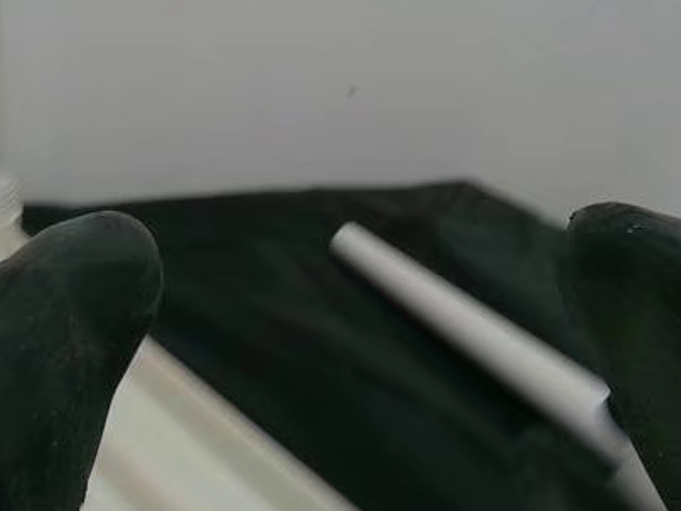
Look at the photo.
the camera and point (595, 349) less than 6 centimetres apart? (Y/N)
N
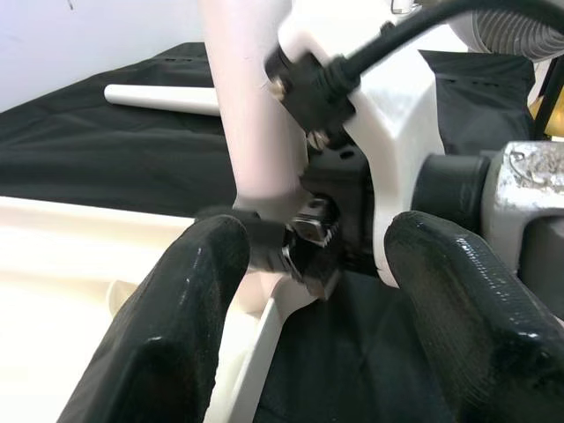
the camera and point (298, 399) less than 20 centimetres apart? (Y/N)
Y
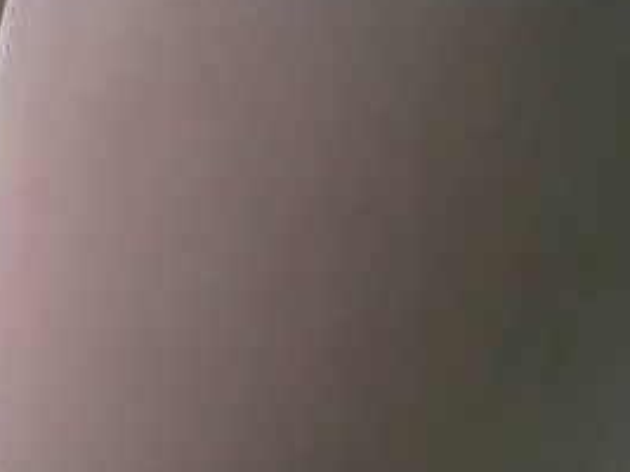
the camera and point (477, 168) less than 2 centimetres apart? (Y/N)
N
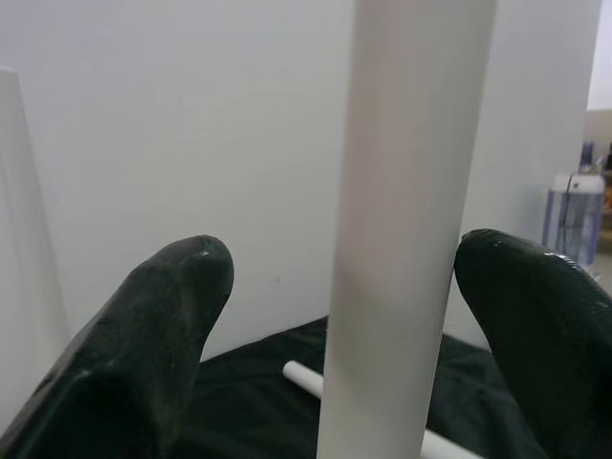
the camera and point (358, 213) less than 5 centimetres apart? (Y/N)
N
